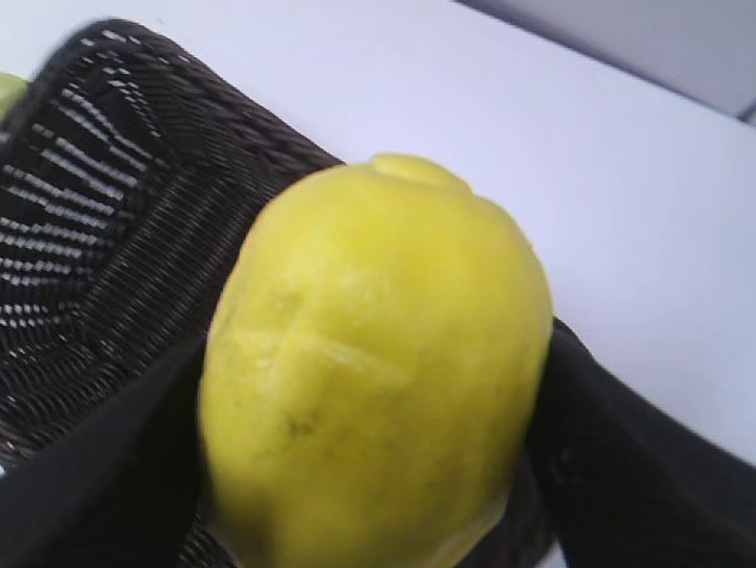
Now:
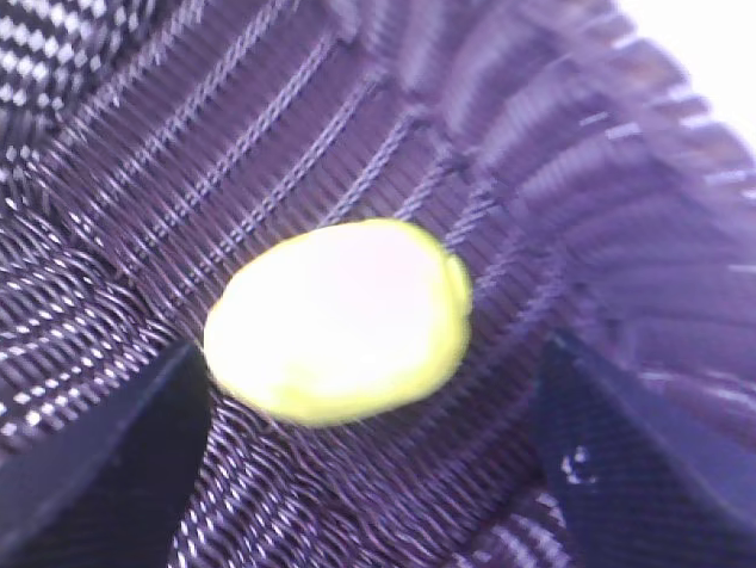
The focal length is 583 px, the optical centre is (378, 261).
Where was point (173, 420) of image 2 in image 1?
on the gripper
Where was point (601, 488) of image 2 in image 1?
on the gripper
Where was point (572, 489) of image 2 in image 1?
on the gripper
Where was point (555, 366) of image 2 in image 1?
on the gripper
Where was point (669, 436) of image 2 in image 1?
on the gripper
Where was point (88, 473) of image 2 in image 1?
on the gripper
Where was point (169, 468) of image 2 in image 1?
on the gripper
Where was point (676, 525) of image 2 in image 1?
on the gripper
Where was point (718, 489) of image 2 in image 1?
on the gripper
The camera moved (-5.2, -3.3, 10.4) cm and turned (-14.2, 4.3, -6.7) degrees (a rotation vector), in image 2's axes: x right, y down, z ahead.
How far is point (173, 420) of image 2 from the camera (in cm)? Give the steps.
Same point in image 1: it moves with the camera, so can't triangulate
Depth ≈ 10.3 cm
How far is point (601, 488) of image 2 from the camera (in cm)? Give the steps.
Same point in image 1: it moves with the camera, so can't triangulate
Depth ≈ 9.0 cm
